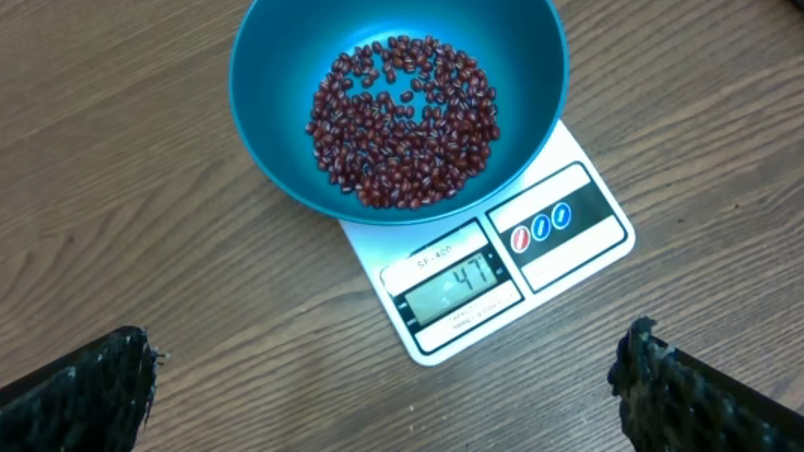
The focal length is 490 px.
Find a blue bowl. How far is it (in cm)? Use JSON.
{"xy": [284, 62], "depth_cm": 28.5}
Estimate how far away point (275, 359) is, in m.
0.300
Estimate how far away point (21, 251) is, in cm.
33.8
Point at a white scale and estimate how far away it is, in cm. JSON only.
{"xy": [555, 236], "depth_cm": 29.0}
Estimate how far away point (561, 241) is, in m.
0.289
